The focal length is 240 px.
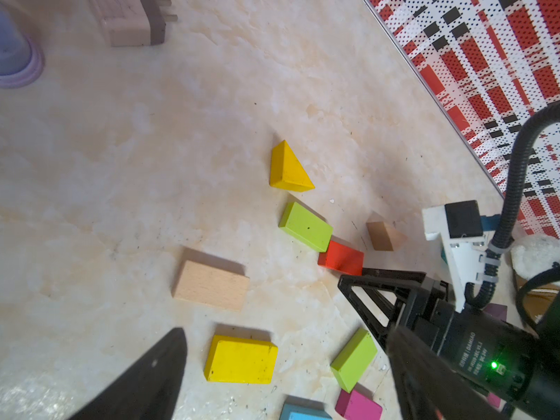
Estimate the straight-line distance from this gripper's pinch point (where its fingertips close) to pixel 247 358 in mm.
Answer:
141

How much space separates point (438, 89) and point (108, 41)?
58.4cm

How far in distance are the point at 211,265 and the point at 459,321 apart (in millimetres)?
216

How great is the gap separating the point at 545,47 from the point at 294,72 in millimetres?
440

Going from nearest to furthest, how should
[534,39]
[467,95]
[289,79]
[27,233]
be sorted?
[27,233]
[289,79]
[534,39]
[467,95]

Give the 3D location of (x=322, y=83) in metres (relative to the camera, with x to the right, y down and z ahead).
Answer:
(0.058, -0.158, 0.312)

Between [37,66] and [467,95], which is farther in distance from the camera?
[467,95]

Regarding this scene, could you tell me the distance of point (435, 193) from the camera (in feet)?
1.40

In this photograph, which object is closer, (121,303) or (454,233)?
(121,303)

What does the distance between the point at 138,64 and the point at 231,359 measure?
0.25 metres

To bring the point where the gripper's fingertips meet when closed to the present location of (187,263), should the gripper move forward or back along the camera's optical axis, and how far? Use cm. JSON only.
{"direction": "forward", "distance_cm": 10.0}

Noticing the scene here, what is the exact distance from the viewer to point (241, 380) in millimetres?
207

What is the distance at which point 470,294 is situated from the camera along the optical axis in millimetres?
200

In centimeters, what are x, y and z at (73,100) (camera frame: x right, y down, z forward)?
(-15.5, -7.7, 18.2)

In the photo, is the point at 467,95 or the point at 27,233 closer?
the point at 27,233

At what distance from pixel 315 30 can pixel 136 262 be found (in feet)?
1.10

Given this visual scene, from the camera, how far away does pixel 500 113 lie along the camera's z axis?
1.588 feet

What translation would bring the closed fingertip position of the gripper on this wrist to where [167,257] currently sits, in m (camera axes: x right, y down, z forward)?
(-0.097, -0.012, 0.107)

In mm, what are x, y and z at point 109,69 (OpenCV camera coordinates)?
(-138, -107, 195)

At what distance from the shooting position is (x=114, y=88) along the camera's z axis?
0.20m

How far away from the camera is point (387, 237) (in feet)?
0.99

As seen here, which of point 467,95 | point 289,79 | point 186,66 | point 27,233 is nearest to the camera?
point 27,233

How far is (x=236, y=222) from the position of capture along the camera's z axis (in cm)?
23.5

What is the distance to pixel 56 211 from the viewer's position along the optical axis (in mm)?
171

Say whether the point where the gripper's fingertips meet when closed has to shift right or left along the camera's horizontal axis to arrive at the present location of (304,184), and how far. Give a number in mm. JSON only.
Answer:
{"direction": "right", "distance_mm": 23}

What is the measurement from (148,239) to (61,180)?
0.228 ft

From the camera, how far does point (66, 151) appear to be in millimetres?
177
